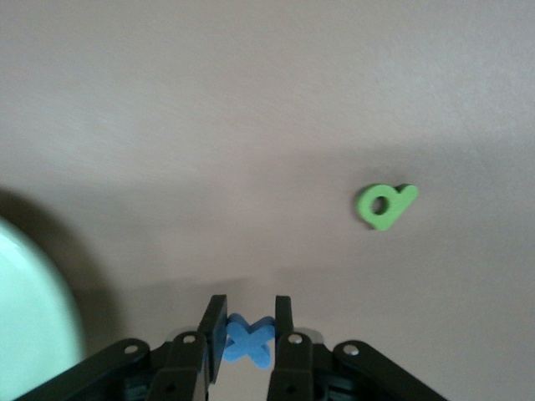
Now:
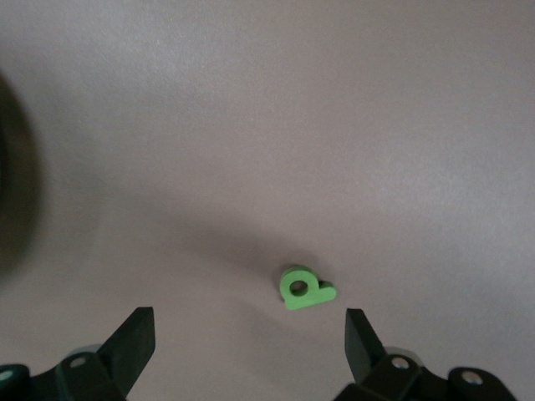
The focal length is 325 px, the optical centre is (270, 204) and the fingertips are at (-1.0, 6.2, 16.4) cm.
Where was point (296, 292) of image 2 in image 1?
[379, 211]
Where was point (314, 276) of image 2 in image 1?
[388, 186]
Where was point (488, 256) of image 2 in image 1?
out of view
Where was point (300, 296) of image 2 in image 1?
[385, 211]
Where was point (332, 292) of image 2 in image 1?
[413, 190]
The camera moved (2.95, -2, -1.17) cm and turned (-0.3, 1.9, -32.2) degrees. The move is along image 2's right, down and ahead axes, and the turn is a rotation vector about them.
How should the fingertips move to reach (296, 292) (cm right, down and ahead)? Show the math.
Match in image 1: (379, 211)
Lens distortion: small
Without the rotation = (379, 211) rotated by (0.3, -1.9, 32.2) degrees = (348, 263)
Shift in x = 348 − 296 = 52 px
Pixels from centre = 348 − 270 = 78 px
Depth = (focal length × move right − pixels from centre × move ahead) / shift = (325 × 2.95 − 78 × (-1.17)) / 52 = (958.75 − (-91.26)) / 52 = 1050.01 / 52 = 20.2 cm
Right of the camera = (x − centre x) × depth / focal length = (296 − 270) × 20.2 / 325 = 1.6 cm
Down from the camera = (y − centre y) × depth / focal length = (292 − 204) × 20.2 / 325 = 5.5 cm
From the fingertips = (right, down, depth) − fingertips = (1.6, 5.5, 20.2) − (-1.0, 6.2, 16.4) = (2.6, -0.7, 3.8) cm
Would closing now pinch that exact spot? no
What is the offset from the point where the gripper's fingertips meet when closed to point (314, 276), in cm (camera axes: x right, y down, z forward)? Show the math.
Match in image 1: (388, 186)
Lens distortion: small
Without the rotation = (388, 186) rotated by (0.3, -1.9, 32.2) degrees = (368, 247)
Shift in x = 368 − 314 = 54 px
Pixels from centre = 368 − 270 = 98 px
Depth = (focal length × move right − pixels from centre × move ahead) / shift = (325 × 2.95 − 98 × (-1.17)) / 54 = (958.75 − (-114.66)) / 54 = 1073.41 / 54 = 19.9 cm
Right of the camera = (x − centre x) × depth / focal length = (314 − 270) × 19.9 / 325 = 2.7 cm
Down from the camera = (y − centre y) × depth / focal length = (276 − 204) × 19.9 / 325 = 4.4 cm
From the fingertips = (right, down, depth) − fingertips = (2.7, 4.4, 19.9) − (-1.0, 6.2, 16.4) = (3.7, -1.8, 3.5) cm
Would closing now pinch that exact spot? no
